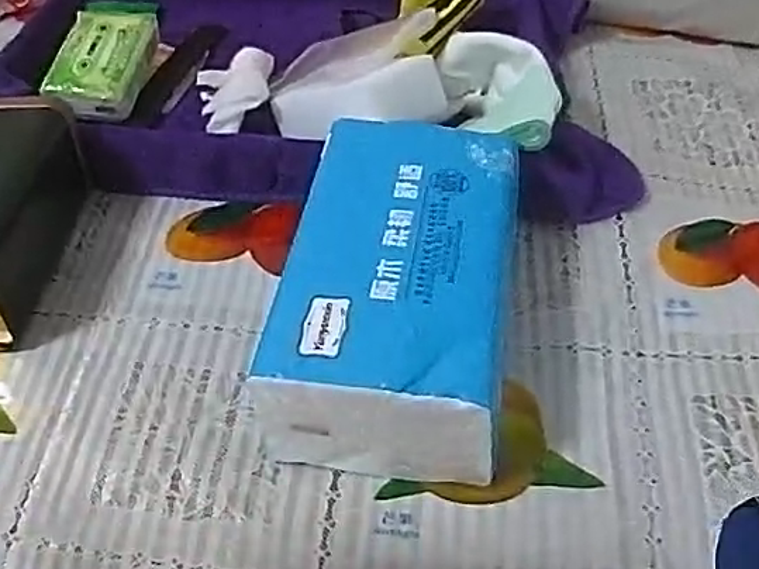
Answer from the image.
<question>Suppose a radar at the camera lens pinged once. Would the echo off the blue tissue pack @ 396,268 arrive before the echo off the green packet @ 96,51?</question>
<answer>Yes.</answer>
<question>If a hook dragged the green packet @ 96,51 horizontally until it lined up with the picture's centre, would it move right or left?</question>
<answer>Right.</answer>
<question>If the blue tissue pack @ 396,268 were turned to face toward the green packet @ 96,51, which way would it face in the image, left or right?</question>
<answer>Left.</answer>
<question>Looking from the bottom of the picture upward, is the blue tissue pack @ 396,268 seen earlier than the green packet @ 96,51?</question>
<answer>Yes.</answer>
<question>Once the picture is rotated 180 degrees, which would have the smaller top-origin y pixel value, the blue tissue pack @ 396,268 or the green packet @ 96,51?</question>
<answer>The blue tissue pack.</answer>
